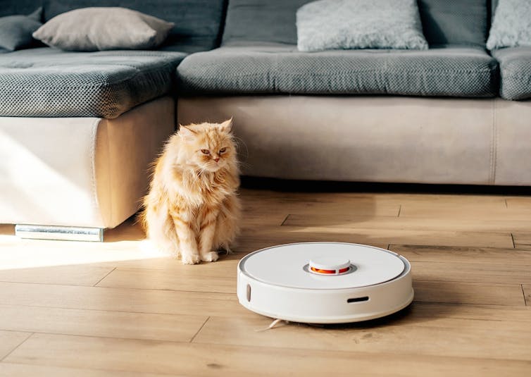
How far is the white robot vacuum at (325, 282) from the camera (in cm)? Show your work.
Edges: (237, 282), (413, 283)
Real span ≈ 38.1 cm
Span in pixels = √((413 − 237)² + (283 − 282)²) = 176 px
Focal length ≈ 700 px
Depth = focal length × real span ÷ span in pixels = 700 × 38.1 ÷ 176 = 151.5 cm
